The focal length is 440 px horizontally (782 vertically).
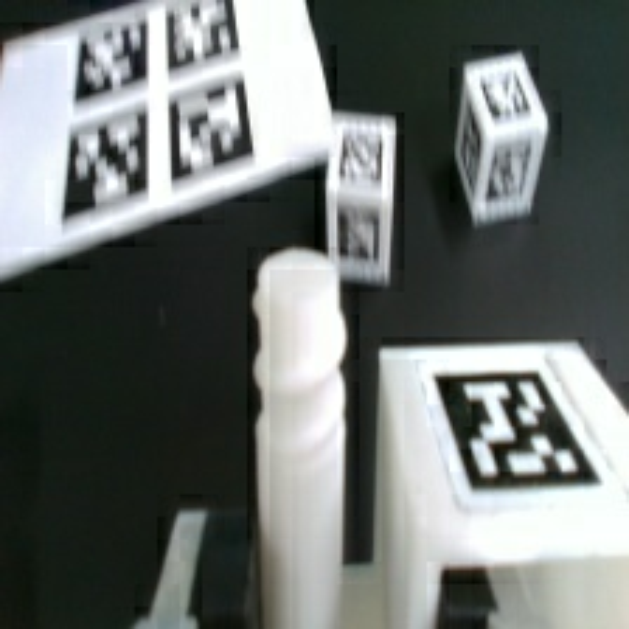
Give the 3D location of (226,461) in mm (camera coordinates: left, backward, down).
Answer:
(39, -187, 36)

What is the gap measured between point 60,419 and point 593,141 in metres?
0.284

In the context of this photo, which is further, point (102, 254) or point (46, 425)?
point (102, 254)

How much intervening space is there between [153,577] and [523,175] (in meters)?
0.197

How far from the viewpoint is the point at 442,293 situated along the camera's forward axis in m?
0.214

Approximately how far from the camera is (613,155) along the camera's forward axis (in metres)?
0.242

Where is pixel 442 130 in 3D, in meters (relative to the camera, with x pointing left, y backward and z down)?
(-0.071, -0.257, -0.058)

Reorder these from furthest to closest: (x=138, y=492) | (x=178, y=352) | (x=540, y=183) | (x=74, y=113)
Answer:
(x=74, y=113)
(x=540, y=183)
(x=178, y=352)
(x=138, y=492)

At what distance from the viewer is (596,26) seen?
28.6cm

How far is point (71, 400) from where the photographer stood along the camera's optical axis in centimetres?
20.3

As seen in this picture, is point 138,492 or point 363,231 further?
point 363,231

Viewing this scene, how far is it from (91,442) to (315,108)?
0.160 m

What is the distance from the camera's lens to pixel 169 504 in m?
0.181

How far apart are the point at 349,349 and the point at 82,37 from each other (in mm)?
242

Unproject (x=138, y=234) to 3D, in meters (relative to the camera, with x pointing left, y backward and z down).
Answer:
(0.097, -0.240, -0.023)

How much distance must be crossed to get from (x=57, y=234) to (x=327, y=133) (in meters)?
0.153

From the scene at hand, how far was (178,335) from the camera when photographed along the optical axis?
0.700 ft

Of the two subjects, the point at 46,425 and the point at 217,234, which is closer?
the point at 46,425

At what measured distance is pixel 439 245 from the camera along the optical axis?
225 millimetres

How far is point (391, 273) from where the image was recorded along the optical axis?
0.220 m

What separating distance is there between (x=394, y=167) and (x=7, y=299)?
0.683 ft

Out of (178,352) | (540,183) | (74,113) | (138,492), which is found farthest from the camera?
(74,113)

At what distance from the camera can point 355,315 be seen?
0.212 metres
